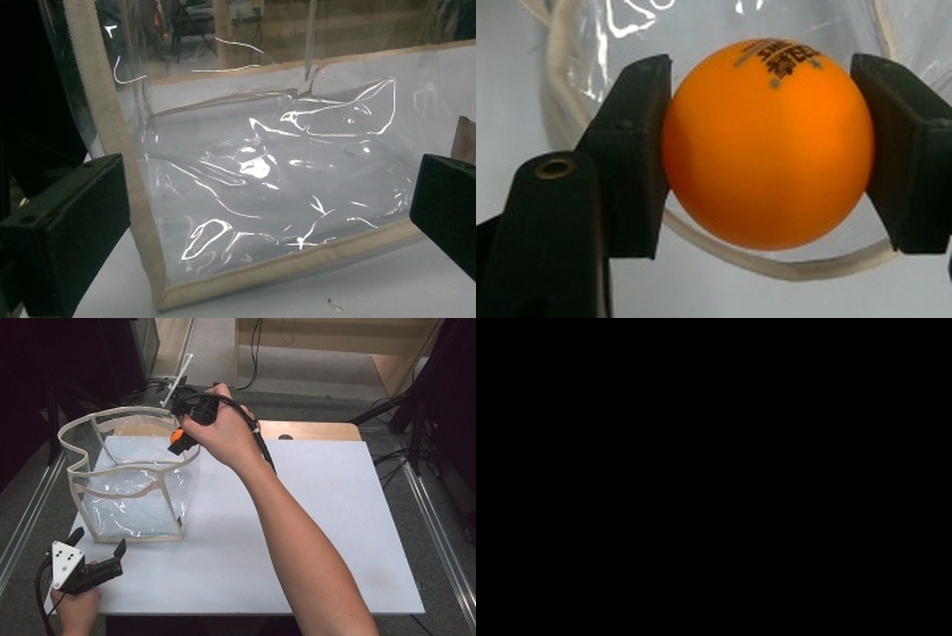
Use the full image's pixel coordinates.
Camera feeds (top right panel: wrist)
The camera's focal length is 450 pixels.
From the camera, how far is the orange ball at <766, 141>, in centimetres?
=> 8.1
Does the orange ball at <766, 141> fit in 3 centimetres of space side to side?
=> No
